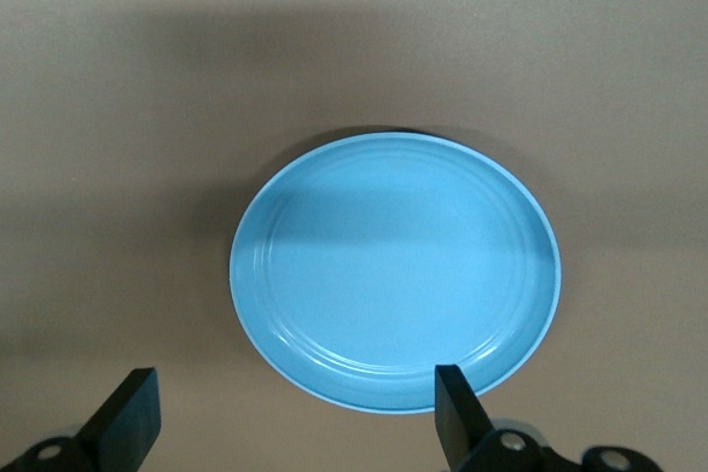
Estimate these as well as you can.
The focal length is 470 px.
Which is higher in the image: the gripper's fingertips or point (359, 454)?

the gripper's fingertips

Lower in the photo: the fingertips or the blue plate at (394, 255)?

the fingertips

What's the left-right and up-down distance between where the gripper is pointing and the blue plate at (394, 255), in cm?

right 5.3 centimeters and up 1.2 centimeters

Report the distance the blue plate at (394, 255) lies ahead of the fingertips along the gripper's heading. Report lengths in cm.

13.0 centimeters

